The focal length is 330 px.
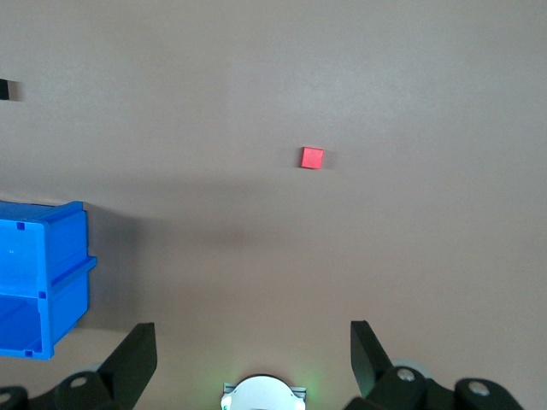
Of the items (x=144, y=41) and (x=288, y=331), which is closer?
(x=144, y=41)

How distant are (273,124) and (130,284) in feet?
1.47

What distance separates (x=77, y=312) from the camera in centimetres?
64.8

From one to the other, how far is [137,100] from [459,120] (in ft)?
1.95

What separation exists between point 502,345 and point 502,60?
1.868 feet

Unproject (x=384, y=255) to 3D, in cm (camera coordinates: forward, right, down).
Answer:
(66.0, 21.7, 9.9)

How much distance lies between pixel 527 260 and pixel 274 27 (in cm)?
65.9

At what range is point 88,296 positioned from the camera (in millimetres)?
701

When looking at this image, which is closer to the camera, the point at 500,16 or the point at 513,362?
the point at 500,16

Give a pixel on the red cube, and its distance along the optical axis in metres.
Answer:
(312, 157), 0.594 metres

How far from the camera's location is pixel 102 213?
0.67 m

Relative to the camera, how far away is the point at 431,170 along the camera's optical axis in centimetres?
61.8

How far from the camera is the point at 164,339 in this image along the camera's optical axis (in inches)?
28.56

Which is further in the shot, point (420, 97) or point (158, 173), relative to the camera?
point (158, 173)

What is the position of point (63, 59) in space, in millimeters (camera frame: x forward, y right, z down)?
(602, -390, -271)

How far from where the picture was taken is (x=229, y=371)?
737 mm

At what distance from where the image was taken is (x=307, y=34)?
575 millimetres

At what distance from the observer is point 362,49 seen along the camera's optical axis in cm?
57.7
